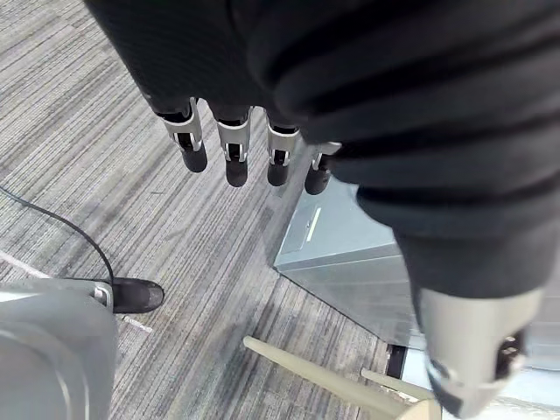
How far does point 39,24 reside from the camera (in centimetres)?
65.7

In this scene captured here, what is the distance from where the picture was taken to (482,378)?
0.073 m

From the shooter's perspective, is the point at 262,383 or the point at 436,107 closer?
the point at 436,107

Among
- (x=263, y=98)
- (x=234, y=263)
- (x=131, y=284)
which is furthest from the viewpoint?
(x=234, y=263)

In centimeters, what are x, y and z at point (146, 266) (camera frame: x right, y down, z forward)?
(-32.6, 11.2, 61.8)

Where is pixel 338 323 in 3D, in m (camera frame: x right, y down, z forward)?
(0.165, 0.336, 0.846)

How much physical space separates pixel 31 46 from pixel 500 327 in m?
0.993

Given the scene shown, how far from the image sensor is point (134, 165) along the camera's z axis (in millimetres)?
665

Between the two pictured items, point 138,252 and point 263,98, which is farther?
point 138,252

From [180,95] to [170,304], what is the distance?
0.632 metres

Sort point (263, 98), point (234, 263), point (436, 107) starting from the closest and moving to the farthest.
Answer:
point (436, 107), point (263, 98), point (234, 263)

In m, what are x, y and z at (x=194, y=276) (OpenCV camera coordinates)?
(-0.227, 0.145, 0.655)

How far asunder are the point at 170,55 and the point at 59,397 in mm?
210

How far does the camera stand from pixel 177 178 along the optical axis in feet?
2.274

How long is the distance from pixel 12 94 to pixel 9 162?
0.167 m

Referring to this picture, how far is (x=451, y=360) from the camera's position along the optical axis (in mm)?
74

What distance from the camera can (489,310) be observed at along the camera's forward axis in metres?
0.060

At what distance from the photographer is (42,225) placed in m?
0.562

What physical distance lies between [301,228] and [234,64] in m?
0.684

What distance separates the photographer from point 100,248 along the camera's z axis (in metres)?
0.593

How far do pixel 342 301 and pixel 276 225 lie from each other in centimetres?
28.7

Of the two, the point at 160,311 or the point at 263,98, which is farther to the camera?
the point at 160,311

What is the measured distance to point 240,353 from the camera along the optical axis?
2.205ft
